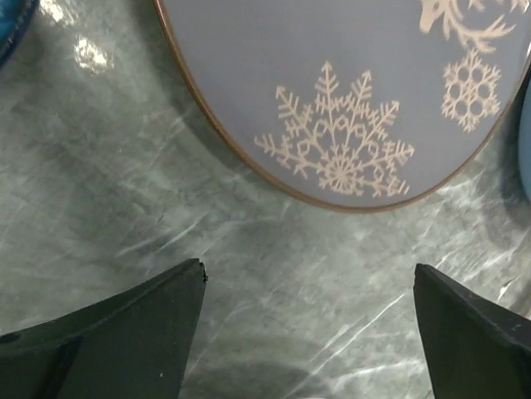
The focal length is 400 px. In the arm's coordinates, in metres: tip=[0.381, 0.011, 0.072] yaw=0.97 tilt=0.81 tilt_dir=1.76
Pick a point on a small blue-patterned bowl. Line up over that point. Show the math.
Small blue-patterned bowl: at (19, 10)
Where the gripper would land: (239, 225)
Offset right in the image ≈ -0.071 m
Offset up in the image ≈ 0.081 m
Image right, in the arm's axes = (cos(yaw), sin(yaw)) = (cos(0.97), sin(0.97)) = (0.565, 0.825)
Image up, in the arm's axes = (-sin(yaw), cos(yaw)) = (-0.825, 0.565)
Move = offset right × image right + offset up × image up = -0.071 × (0.565, 0.825) + 0.081 × (-0.825, 0.565) = (-0.107, -0.013) m
New position = tip + move = (0.381, 0.011) + (-0.107, -0.013) = (0.274, -0.002) m
Length of the move = √((-0.107)² + (-0.013)²) = 0.108 m
Lined up before the move (within 0.02 m)? 0.108 ≥ 0.02, so no
